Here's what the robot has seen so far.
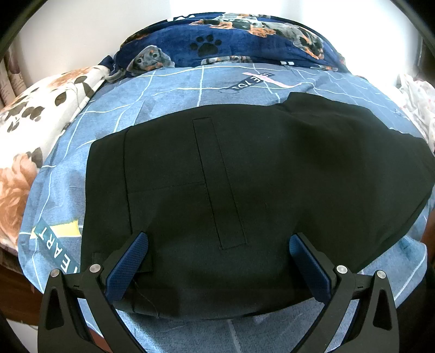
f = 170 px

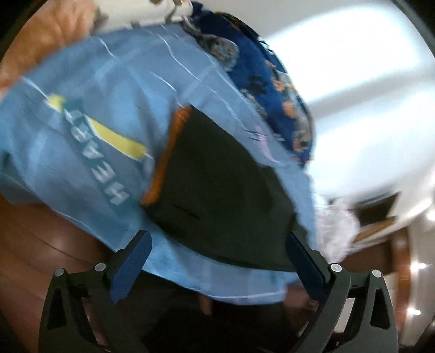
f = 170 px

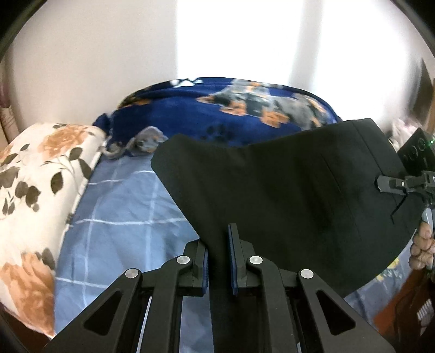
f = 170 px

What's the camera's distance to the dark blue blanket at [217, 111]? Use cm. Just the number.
37.4
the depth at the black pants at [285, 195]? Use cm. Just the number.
14.5
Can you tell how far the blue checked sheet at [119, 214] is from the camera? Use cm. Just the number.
27.9
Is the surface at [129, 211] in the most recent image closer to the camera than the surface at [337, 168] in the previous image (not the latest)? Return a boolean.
true
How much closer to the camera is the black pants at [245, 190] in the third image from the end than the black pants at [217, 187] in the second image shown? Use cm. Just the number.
11.1
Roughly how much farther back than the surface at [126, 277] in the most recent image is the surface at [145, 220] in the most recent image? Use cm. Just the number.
22.2
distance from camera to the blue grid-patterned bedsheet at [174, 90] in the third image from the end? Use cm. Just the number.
26.0
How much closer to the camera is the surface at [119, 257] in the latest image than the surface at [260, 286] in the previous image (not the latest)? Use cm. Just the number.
7.6
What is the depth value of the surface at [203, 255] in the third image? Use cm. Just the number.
8.6
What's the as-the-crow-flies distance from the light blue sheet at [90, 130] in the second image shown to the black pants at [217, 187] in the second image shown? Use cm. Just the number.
17.8
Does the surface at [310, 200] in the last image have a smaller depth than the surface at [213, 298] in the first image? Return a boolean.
false
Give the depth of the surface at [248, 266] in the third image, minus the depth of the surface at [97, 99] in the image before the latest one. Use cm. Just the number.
-6.3
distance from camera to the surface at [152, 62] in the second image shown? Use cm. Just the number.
21.1
